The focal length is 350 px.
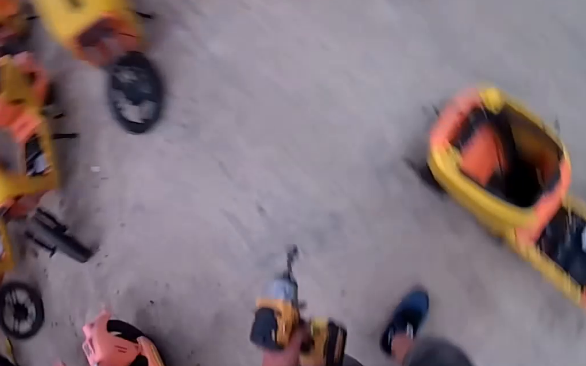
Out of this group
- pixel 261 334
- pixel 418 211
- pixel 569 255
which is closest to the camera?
pixel 261 334

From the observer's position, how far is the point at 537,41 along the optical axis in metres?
1.01

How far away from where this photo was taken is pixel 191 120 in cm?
142.5

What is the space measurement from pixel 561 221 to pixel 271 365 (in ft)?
3.22

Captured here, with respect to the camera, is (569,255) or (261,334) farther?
(569,255)

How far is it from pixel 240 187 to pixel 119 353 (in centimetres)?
80.4

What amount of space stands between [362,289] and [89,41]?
137.9 cm

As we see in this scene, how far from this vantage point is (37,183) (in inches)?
55.07

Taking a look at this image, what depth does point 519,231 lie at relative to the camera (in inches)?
34.91

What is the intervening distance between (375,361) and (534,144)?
86.9cm

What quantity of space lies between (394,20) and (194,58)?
2.730ft

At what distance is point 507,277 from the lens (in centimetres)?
97.1

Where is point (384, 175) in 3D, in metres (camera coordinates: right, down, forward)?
(0.323, -0.027, 1.220)

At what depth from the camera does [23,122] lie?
156.5 cm

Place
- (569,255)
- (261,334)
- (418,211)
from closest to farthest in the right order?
(261,334), (569,255), (418,211)

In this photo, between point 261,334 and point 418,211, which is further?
point 418,211

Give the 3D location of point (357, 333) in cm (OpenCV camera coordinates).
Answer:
(21.1, 53.1, 114.3)

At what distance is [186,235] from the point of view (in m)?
1.39

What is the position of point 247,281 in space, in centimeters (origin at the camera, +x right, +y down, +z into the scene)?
(-17.9, 37.1, 129.2)

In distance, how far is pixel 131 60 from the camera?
1.31 metres

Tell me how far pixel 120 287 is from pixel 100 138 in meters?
0.72

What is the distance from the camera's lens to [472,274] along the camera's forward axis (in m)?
1.06
